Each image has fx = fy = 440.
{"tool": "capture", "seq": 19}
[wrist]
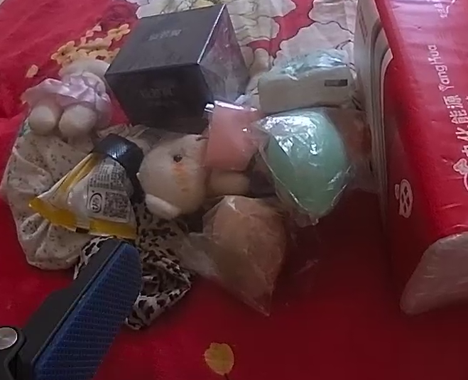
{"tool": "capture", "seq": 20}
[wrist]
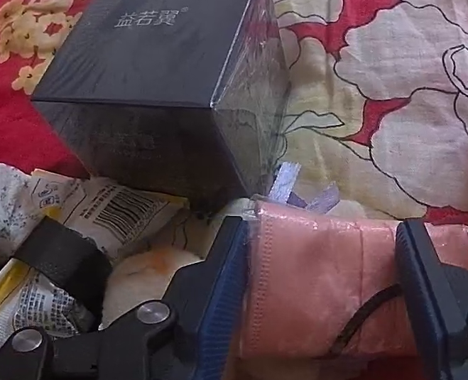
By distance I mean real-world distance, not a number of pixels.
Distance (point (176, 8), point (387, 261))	4.4in
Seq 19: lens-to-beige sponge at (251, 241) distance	8.6in
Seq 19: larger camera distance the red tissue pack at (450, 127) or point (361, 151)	point (361, 151)
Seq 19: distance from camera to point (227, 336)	8.7in
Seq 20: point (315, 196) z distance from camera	6.6in
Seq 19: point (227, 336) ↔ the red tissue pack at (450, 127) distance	5.9in
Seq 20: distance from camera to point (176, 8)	5.8in
